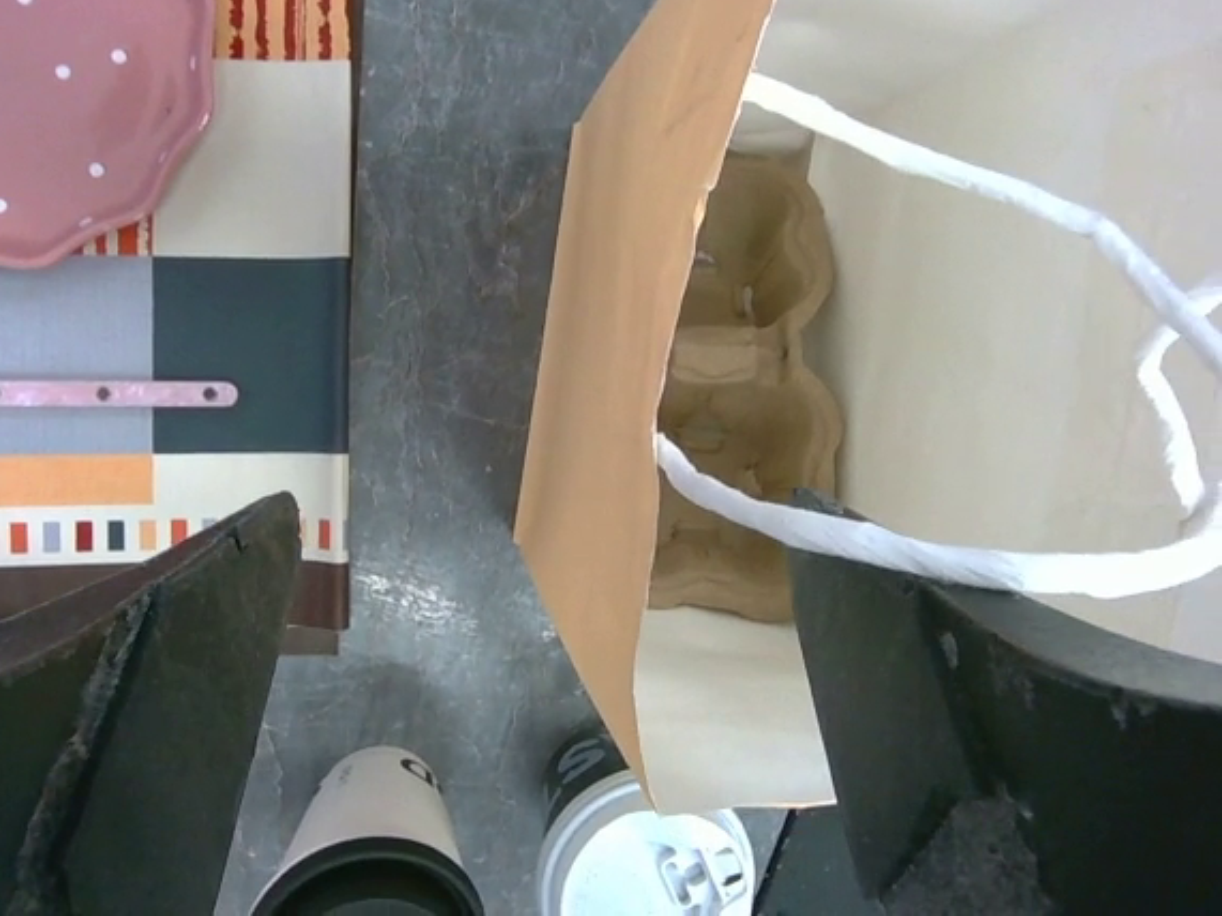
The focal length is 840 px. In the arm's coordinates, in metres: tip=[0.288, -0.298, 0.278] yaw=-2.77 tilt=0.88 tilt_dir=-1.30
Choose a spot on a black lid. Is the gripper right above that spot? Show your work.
Black lid: at (369, 874)
Spot straight below the gripper: (484, 442)
Error right in the picture ≈ -0.046 m
Error up in the picture ≈ -0.146 m
Picture right, in the arm's axes = (cos(yaw), sin(yaw)) = (cos(-2.77), sin(-2.77)) = (-0.932, -0.363)
Picture up, in the arm's axes = (-sin(yaw), cos(yaw)) = (0.363, -0.932)
Move = error right · picture right + error up · picture up = -0.046 · (-0.932, -0.363) + (-0.146) · (0.363, -0.932) = (-0.010, 0.153) m
Goal = tip + move = (0.288, -0.298) + (-0.010, 0.153) = (0.278, -0.145) m
Length of the move = √((-0.010)² + 0.153²) = 0.153 m
Lined up (within 0.02 m)? 0.153 ≥ 0.02, so no
